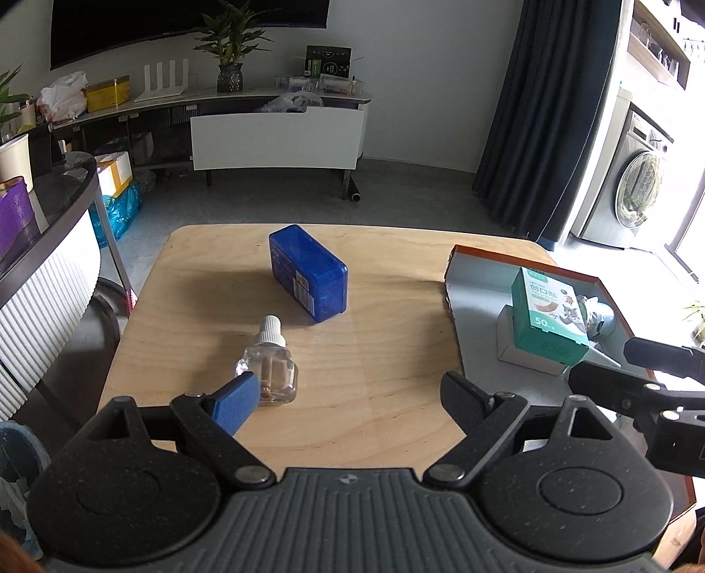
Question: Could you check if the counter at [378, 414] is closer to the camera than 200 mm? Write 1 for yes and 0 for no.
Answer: 0

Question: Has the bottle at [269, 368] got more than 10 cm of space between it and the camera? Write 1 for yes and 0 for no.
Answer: 1

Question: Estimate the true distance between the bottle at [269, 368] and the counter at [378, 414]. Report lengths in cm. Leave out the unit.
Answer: 9.2

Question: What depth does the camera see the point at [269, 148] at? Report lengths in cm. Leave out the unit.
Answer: 104.5

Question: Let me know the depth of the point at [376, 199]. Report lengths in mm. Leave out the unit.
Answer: 1388

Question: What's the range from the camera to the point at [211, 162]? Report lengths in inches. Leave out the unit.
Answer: 40.8

